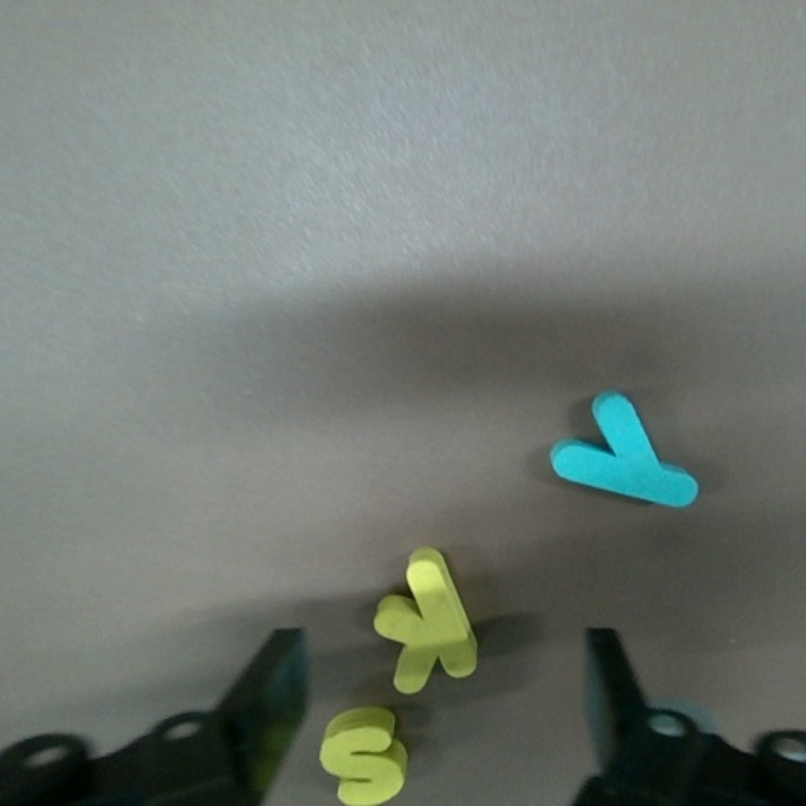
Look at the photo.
Operator: in the cam frame, jaws up or down toward the yellow letter seen at 363,751
Robot: Down.
Operator: Looking down from my wrist, is the yellow letter seen at 363,751 off to my left? (Y/N)
Robot: Y.
Operator: camera to the yellow letter seen at 363,751 distance pls
Roughly is fine.
Robot: 7 in.
